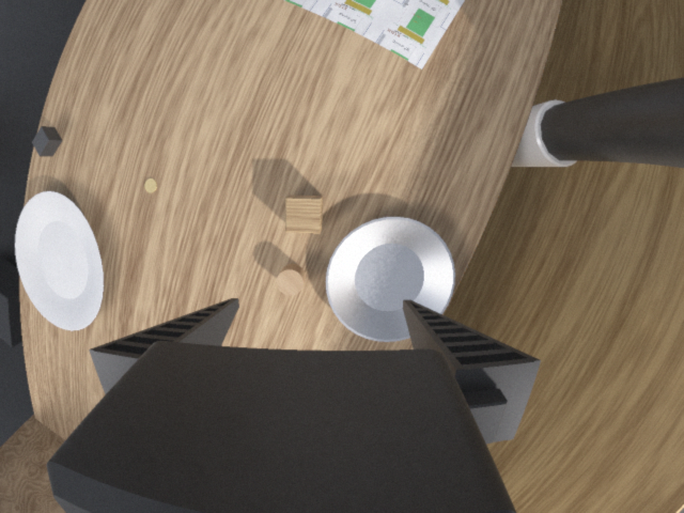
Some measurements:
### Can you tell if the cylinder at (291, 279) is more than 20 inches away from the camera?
No

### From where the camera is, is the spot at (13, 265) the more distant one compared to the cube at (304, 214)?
Yes

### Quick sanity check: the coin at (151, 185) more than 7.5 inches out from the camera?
Yes

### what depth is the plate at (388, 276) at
15.9 inches

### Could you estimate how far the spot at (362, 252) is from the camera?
15.6 inches

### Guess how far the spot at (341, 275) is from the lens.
15.5 inches

